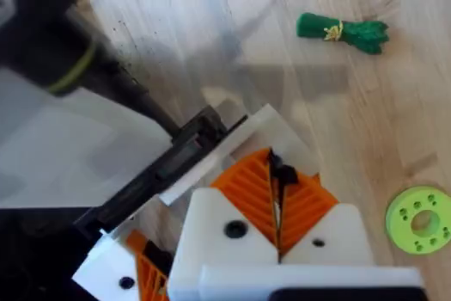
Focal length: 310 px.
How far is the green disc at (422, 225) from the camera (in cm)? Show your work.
Physical size ≈ 9.0 cm
Opposite edges: (422, 186), (422, 254)
Size in pixels = 254 − 186 = 68 px
Distance = focal length × physical size / size in pixels = 310 × 9.0 / 68 = 41.0 cm
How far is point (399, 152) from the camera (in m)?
0.390
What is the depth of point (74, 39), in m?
0.076
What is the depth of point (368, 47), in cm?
34.2
